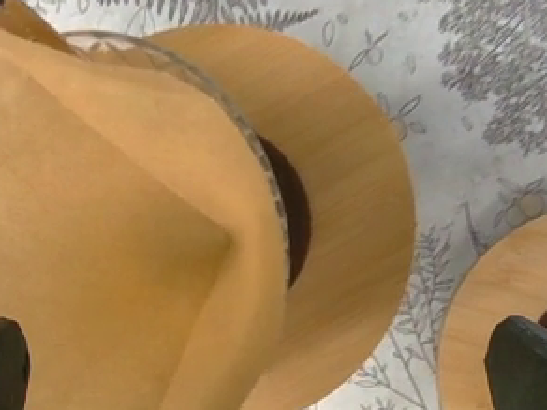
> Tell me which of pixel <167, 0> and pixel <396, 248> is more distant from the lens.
pixel <167, 0>
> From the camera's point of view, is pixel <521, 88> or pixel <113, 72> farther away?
pixel <521, 88>
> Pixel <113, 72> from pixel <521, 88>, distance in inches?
approximately 8.3 inches
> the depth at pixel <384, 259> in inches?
approximately 9.1 inches
